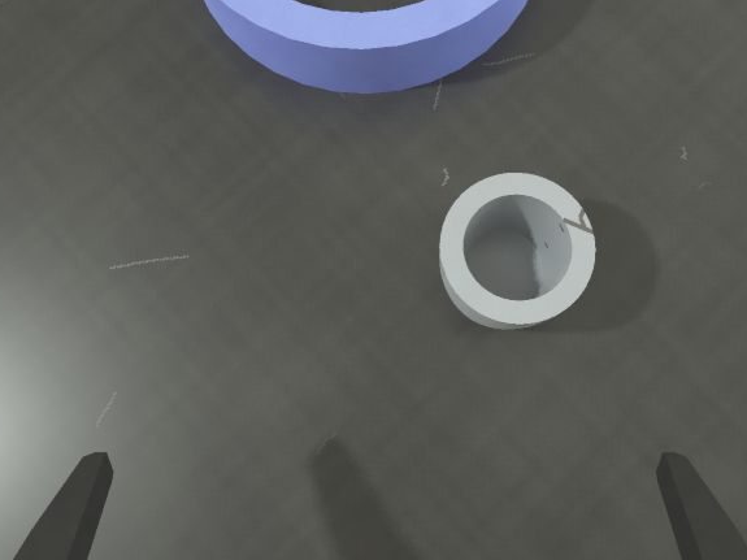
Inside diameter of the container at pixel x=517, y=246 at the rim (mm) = 22
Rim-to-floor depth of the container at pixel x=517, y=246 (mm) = 24
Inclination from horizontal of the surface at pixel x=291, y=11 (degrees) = 0
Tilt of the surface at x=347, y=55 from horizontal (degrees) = 89
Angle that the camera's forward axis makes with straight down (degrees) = 10
